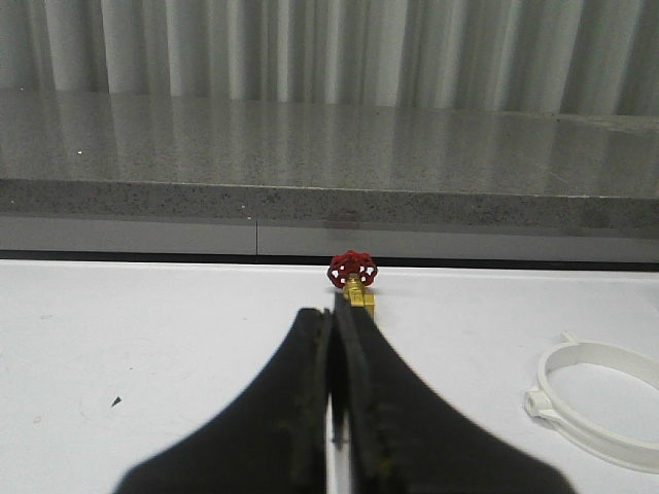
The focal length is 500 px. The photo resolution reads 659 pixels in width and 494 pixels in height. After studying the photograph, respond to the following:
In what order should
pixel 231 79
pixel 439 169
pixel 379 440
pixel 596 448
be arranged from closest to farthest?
pixel 379 440, pixel 596 448, pixel 439 169, pixel 231 79

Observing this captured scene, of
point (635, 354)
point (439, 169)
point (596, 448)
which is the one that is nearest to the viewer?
point (596, 448)

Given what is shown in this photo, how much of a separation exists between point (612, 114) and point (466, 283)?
74.9 cm

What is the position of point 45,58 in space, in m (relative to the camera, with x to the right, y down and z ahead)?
(-0.600, -0.350, 1.074)

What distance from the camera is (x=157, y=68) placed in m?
1.078

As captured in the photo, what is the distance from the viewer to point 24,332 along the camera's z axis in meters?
0.449

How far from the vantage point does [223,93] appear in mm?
1070

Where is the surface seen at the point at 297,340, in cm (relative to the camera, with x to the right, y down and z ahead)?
(-0.7, 2.4, 10.4)

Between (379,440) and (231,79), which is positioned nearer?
(379,440)

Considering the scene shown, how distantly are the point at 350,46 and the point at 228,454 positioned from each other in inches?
40.79

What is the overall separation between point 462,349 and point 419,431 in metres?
0.407

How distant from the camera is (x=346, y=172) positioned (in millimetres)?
614

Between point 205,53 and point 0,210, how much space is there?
591 millimetres

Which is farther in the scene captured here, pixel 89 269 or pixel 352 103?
pixel 352 103

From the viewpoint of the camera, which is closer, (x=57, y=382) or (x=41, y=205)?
(x=57, y=382)

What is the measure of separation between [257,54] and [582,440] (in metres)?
0.889

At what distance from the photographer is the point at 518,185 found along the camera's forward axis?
0.584 meters

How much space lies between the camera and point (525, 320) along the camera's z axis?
0.498m

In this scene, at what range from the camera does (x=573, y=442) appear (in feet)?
1.168

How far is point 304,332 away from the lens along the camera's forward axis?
0.352 ft

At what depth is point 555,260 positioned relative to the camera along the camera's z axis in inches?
24.07

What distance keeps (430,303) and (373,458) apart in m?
0.472

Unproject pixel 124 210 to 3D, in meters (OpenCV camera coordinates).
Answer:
(-0.228, -0.015, 0.560)
